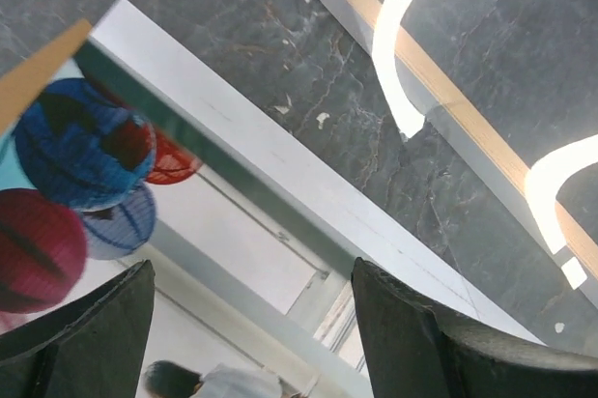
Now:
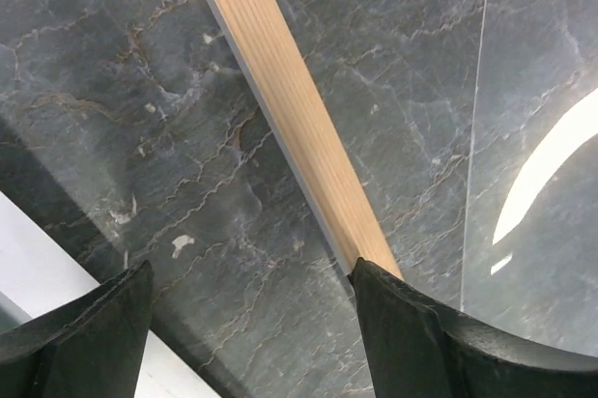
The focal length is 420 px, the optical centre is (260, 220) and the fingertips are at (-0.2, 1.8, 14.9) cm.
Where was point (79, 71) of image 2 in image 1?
[243, 31]
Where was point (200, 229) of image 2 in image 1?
[331, 107]
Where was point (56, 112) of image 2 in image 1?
[234, 55]
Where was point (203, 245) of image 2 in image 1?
[335, 117]
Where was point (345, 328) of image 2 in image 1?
[439, 156]
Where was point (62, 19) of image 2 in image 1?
[229, 6]
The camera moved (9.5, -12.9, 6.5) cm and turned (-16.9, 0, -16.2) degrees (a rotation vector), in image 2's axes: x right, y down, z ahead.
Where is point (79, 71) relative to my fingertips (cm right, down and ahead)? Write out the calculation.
Same point in image 1: (243, 31)
Lens distortion: small
With the camera's turn undone = (243, 31) rotated by (16.9, 0, 16.2) degrees = (324, -141)
Parallax in x = 324 - 79 = 245 px
Pixels from centre = 324 - 260 = 64 px
Depth = (focal length * move right - pixels from centre * move ahead) / parallax = (420 * 9.5 - 64 * 6.5) / 245 = (3990 - 416) / 245 = 3574 / 245 = 14.6 cm
Right of the camera = (x - centre x) * depth / focal length = (79 - 260) * 14.6 / 420 = -6.3 cm
Down from the camera = (y - centre y) * depth / focal length = (71 - 220) * 14.6 / 420 = -5.2 cm
Offset = (right, down, depth) - fingertips = (-6.3, -5.2, 14.6) - (-0.2, 1.8, 14.9) = (-6.1, -7.0, -0.3) cm
If I closed now, would that point be between the fingertips? no
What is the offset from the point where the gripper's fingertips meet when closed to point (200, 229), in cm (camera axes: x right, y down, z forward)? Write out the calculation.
Same point in image 1: (331, 107)
Lens distortion: small
With the camera's turn undone = (331, 107) rotated by (16.9, 0, 16.2) degrees = (391, -11)
Parallax in y = -11 - 229 = -240 px
Pixels from centre = -11 - 220 = -231 px
Depth = (focal length * move down - pixels from centre * move ahead) / parallax = (420 * (-12.9) - (-231) * 6.5) / (-240) = (-5418 - (-1501.5)) / (-240) = -3916.5 / (-240) = 16.3 cm
Right of the camera = (x - centre x) * depth / focal length = (200 - 260) * 16.3 / 420 = -2.3 cm
Down from the camera = (y - centre y) * depth / focal length = (229 - 220) * 16.3 / 420 = 0.3 cm
Offset = (right, down, depth) - fingertips = (-2.3, 0.3, 16.3) - (-0.2, 1.8, 14.9) = (-2.1, -1.5, 1.4) cm
If I closed now, would that point be between the fingertips? no
